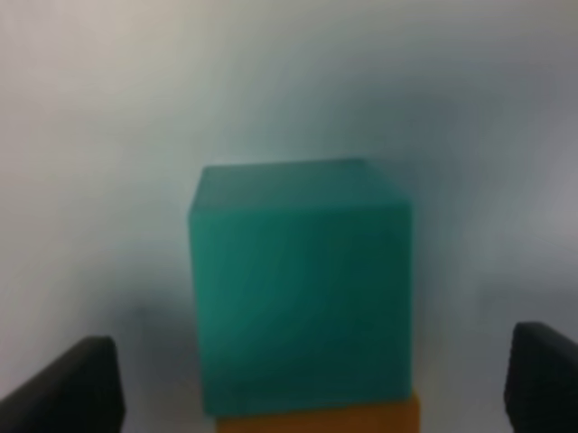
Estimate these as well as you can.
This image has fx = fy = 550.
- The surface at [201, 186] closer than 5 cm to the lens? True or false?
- False.
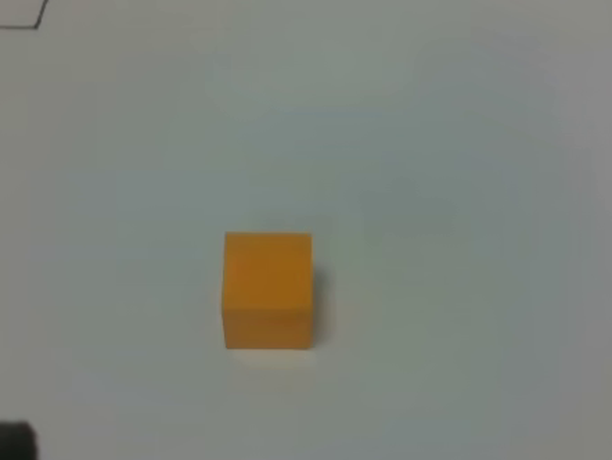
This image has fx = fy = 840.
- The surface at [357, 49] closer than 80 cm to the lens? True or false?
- True.
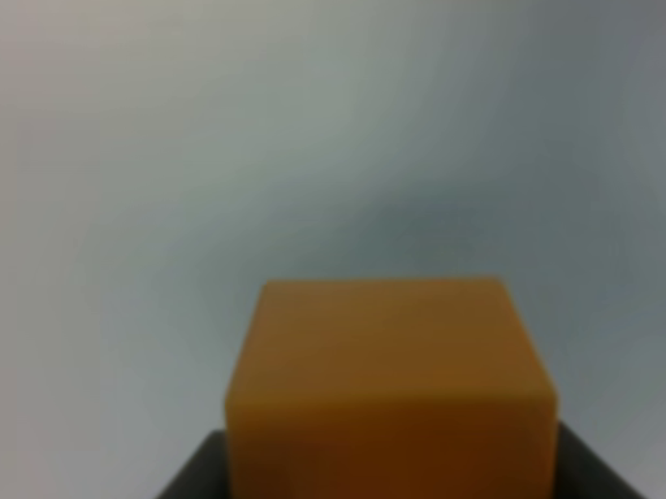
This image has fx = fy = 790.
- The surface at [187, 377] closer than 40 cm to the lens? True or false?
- True.
